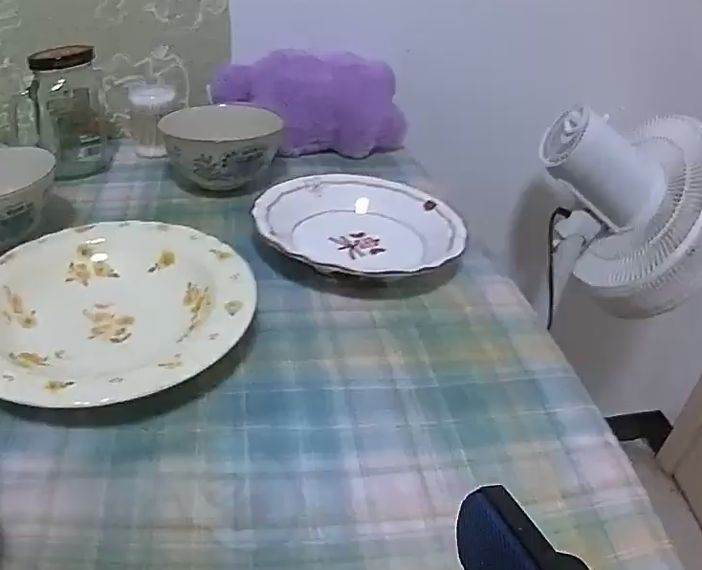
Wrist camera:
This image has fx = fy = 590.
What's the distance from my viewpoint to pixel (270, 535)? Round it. It's roughly 26 centimeters from the lens.
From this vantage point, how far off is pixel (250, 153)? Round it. Around 52 centimeters.
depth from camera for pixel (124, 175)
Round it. It's roughly 60 centimeters from the lens.
